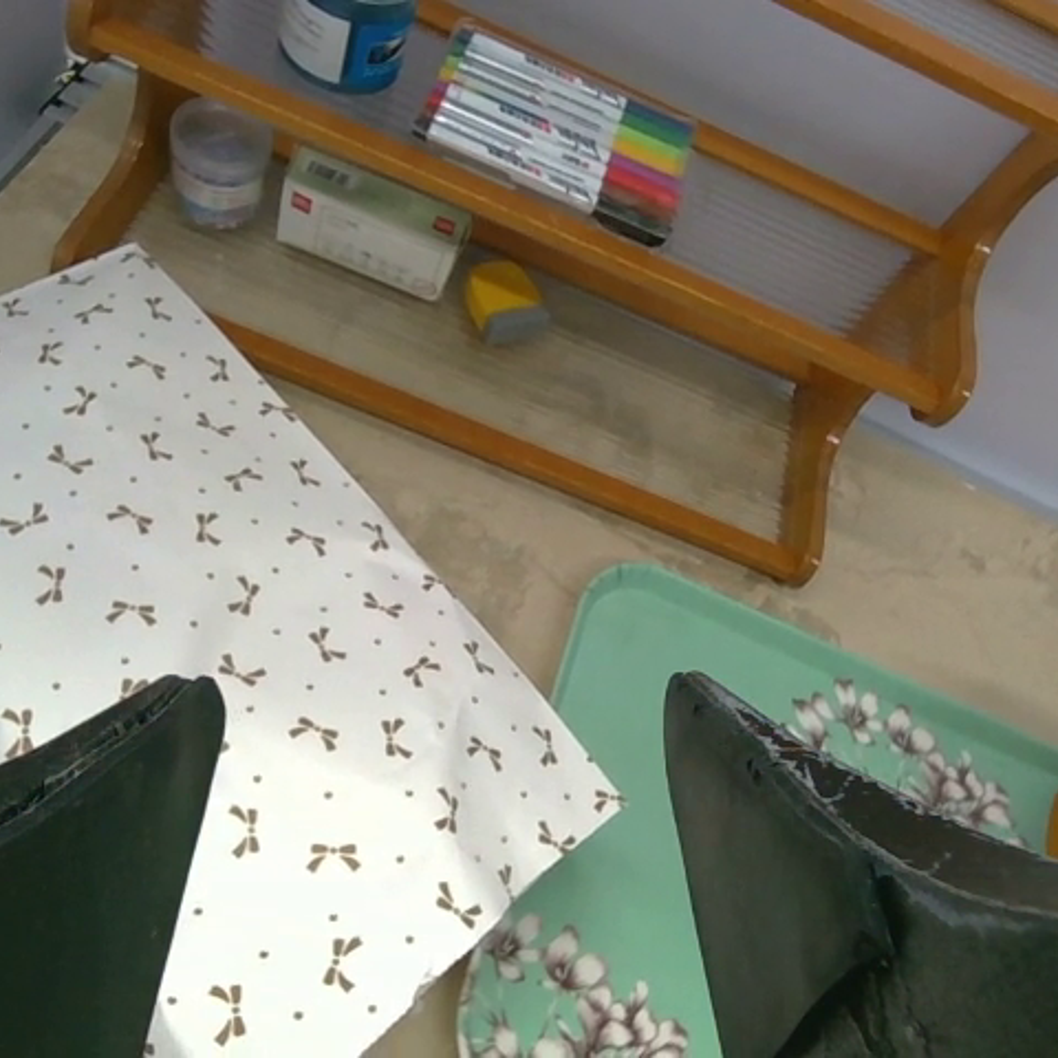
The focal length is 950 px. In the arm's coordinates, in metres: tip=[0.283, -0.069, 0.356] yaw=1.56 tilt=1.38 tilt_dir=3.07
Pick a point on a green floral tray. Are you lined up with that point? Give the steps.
Green floral tray: at (585, 981)
Going straight down, the gripper lands at: (284, 900)
Offset right in the image ≈ 0.165 m
Offset up in the image ≈ -0.008 m
Image right, in the arm's axes = (cos(yaw), sin(yaw)) = (cos(1.56), sin(1.56)) = (0.011, 1.000)
Image up, in the arm's axes = (-sin(yaw), cos(yaw)) = (-1.000, 0.011)
Move = offset right × image right + offset up × image up = 0.165 × (0.011, 1.000) + (-0.008) × (-1.000, 0.011) = (0.010, 0.165) m
Target = tip + move = (0.283, -0.069) + (0.010, 0.165) = (0.293, 0.096) m
Length of the move = √(0.010² + 0.165²) = 0.165 m
Lined up (within 0.02 m)? 0.165 ≥ 0.02, so no
